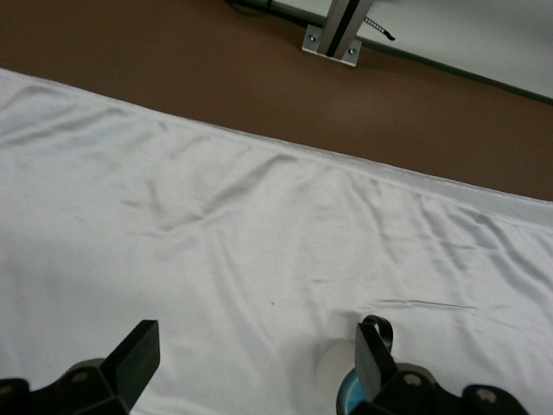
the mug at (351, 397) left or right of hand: right
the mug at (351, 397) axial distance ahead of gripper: 13.7 centimeters
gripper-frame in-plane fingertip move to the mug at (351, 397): right: 7.8 centimeters, down: 12.4 centimeters
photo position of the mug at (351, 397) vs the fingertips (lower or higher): lower
